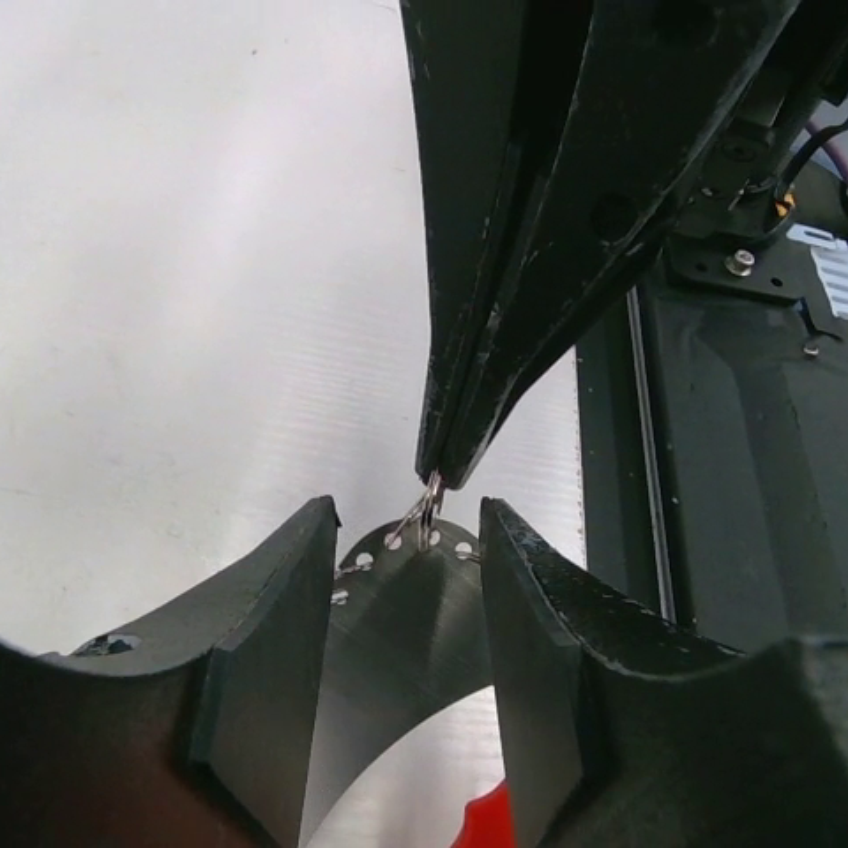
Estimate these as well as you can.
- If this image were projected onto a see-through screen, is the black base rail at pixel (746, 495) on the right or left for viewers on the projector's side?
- right
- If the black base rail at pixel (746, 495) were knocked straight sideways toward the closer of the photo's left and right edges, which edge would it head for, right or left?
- right
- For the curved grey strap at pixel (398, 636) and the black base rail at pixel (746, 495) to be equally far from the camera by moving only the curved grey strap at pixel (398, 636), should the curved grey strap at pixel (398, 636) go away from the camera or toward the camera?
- away from the camera
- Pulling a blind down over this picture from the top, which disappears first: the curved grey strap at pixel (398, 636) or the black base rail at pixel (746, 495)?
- the black base rail
